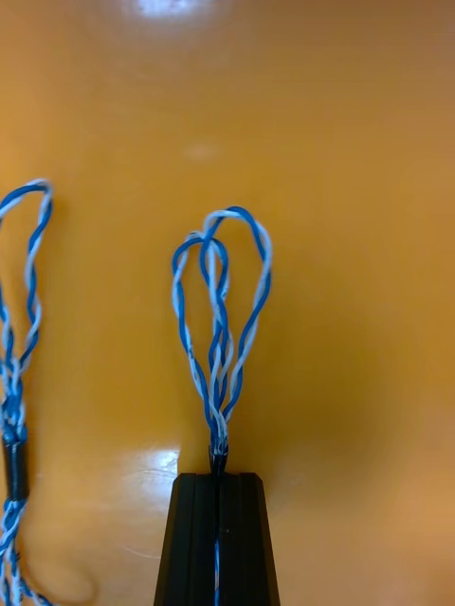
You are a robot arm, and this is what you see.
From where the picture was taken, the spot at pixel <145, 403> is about 9.5 cm away.
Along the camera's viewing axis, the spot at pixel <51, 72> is 7.4 cm out.
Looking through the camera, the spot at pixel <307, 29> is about 7.0 cm away.
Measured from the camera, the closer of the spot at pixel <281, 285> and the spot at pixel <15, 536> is the spot at pixel <281, 285>.
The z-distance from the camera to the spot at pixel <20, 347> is 9.0 cm.
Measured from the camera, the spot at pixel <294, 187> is 7.9 cm away.
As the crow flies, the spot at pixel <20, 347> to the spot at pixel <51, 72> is 6.1 cm.
